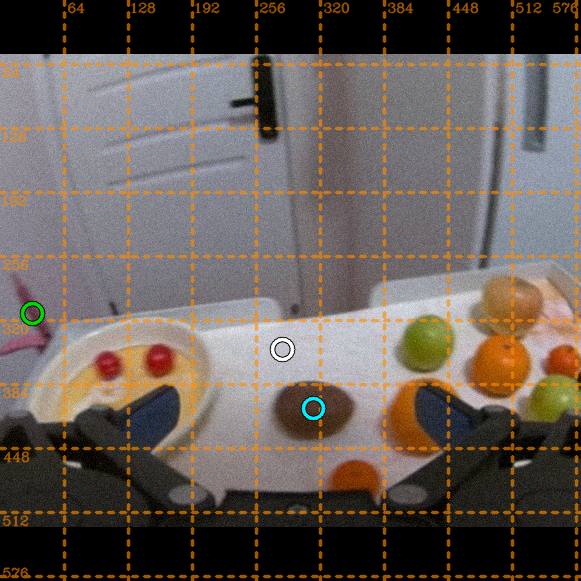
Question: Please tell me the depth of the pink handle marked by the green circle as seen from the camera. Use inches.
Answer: I'd say 19.0 in.

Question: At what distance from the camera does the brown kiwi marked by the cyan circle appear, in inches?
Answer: Maybe 11.0 in.

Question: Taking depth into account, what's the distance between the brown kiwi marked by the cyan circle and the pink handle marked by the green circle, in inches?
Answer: About 18.7 in, straight-line.

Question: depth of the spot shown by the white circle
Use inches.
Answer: It's 15.3 in away.

